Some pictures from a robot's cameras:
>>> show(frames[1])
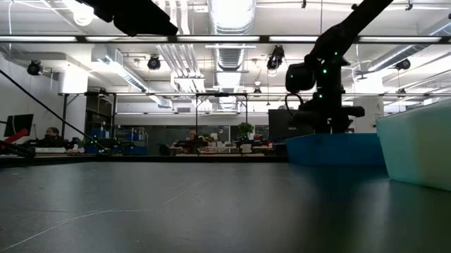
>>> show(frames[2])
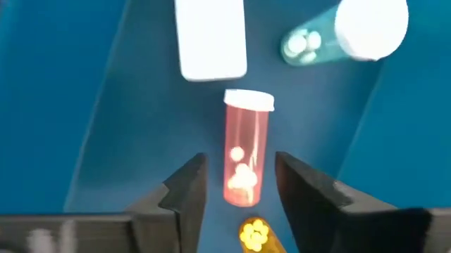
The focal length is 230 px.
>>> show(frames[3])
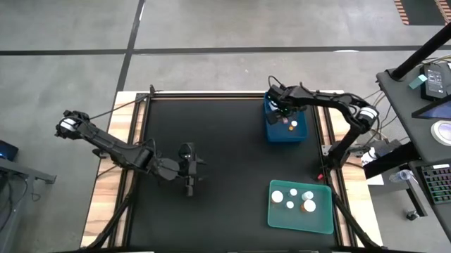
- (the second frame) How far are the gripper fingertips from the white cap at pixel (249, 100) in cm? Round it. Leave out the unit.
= 3
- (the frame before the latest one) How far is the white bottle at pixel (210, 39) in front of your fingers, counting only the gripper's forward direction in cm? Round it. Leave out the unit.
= 3
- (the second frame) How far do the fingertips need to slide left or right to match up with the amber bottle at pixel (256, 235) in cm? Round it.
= right by 1
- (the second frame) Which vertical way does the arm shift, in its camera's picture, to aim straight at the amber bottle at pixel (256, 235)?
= down
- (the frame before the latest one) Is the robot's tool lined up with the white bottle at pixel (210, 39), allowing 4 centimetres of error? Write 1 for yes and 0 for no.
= 0
